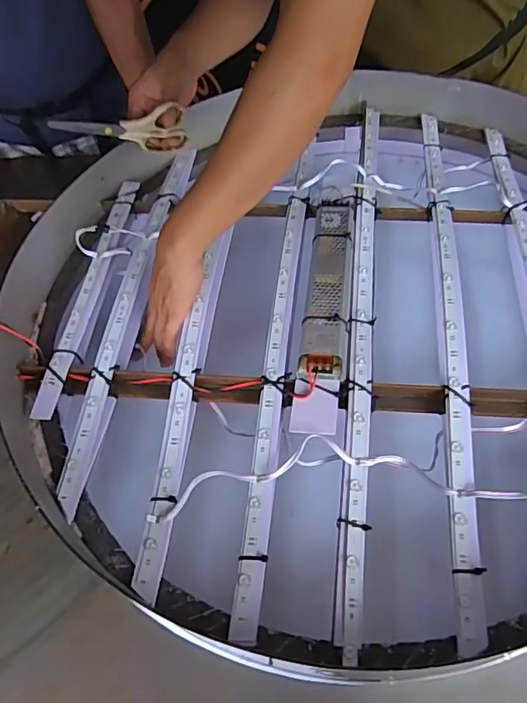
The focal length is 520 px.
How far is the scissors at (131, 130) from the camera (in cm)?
69.9
